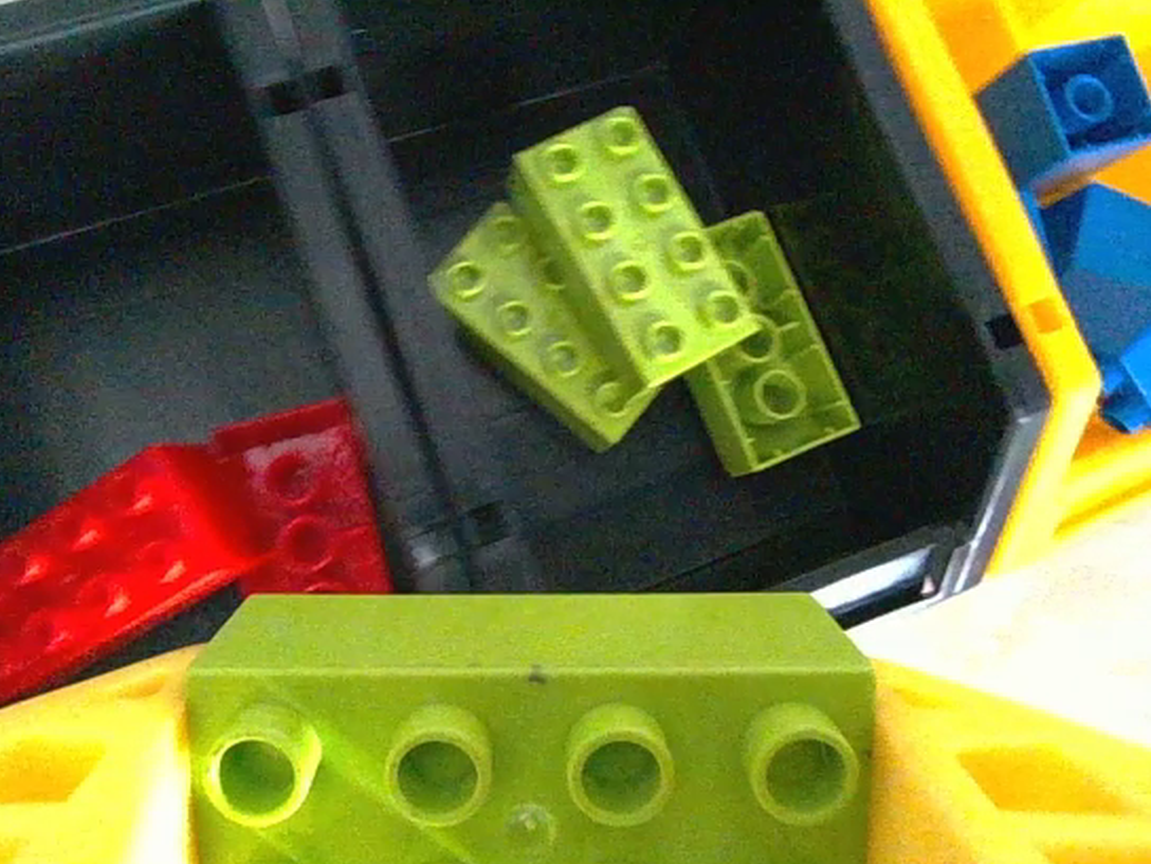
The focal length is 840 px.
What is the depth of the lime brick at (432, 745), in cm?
7.4
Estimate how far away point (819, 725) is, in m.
0.073
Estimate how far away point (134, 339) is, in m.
0.221
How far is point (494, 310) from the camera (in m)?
0.213
